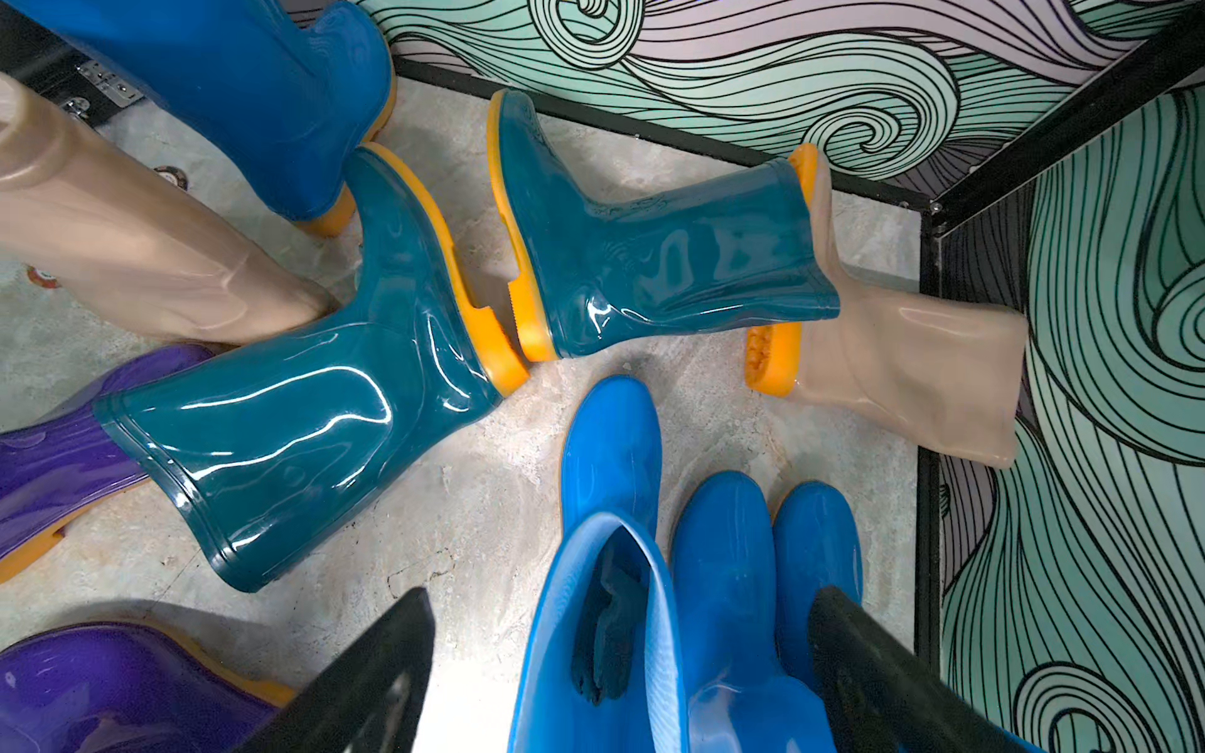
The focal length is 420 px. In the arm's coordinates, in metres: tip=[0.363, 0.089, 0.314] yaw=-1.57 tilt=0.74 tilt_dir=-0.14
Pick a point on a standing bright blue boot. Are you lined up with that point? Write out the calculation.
Standing bright blue boot: pixel (613, 456)
Spot straight below the gripper: (571, 524)
Offset right in the picture ≈ 0.032 m
Offset up in the picture ≈ 0.055 m
Picture right, in the arm's axes = (cos(yaw), sin(yaw)) = (cos(-1.57), sin(-1.57)) = (0.001, -1.000)
Picture up, in the arm's axes = (-sin(yaw), cos(yaw)) = (1.000, 0.001)
Move = offset right · picture right + offset up · picture up = 0.032 · (0.001, -1.000) + 0.055 · (1.000, 0.001) = (0.055, -0.032) m
New position = tip + move = (0.363, 0.089) + (0.055, -0.032) = (0.418, 0.057) m
Distance to move = √(0.055² + (-0.032)²) = 0.064 m
Lined up (within 0.02 m)? 0.064 ≥ 0.02, so no
